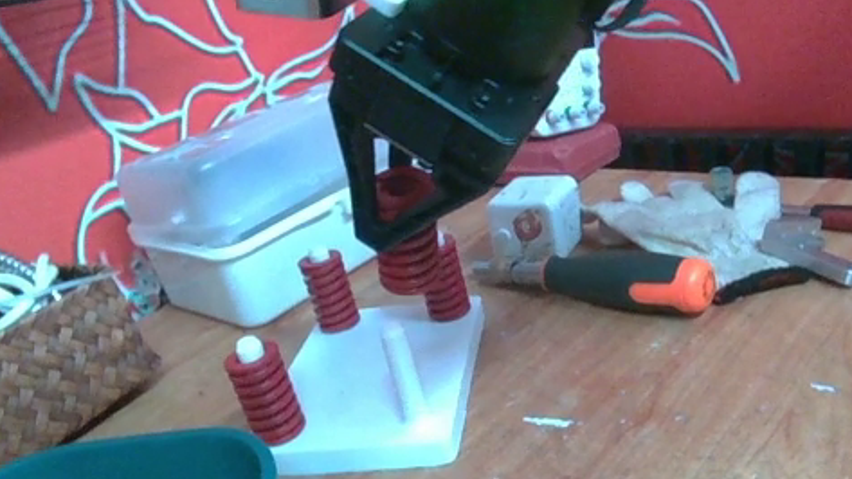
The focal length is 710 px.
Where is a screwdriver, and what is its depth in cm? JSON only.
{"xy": [647, 281], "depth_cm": 43.8}
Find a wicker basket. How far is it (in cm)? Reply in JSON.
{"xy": [24, 389], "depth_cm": 41.8}
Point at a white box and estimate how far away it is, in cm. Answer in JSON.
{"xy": [247, 281], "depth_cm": 53.3}
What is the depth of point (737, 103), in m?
0.707
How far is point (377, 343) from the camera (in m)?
0.466
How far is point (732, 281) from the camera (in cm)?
44.8
